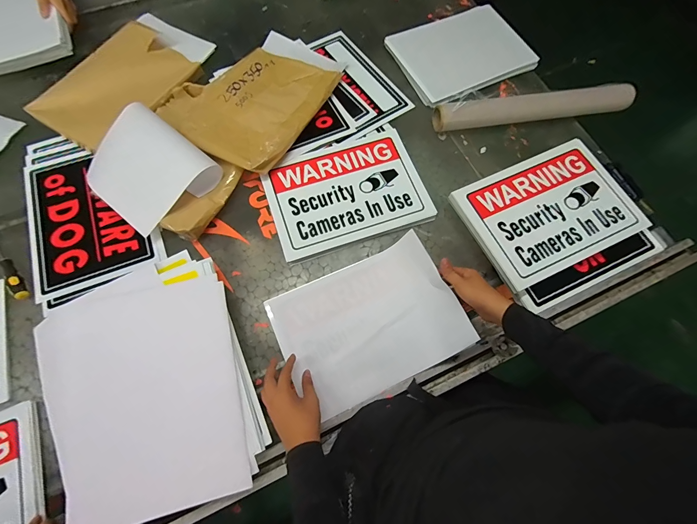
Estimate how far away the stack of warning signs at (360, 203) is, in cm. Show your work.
Opposite edges: (272, 216), (416, 171)
Real size ~ 35.5 cm
Apparent size = sqrt((416 - 272)**2 + (216 - 171)**2) = 151 px
Focal length ~ 320 px
Depth = focal length * real size / apparent size = 320 * 35.5 / 151 = 75.2 cm
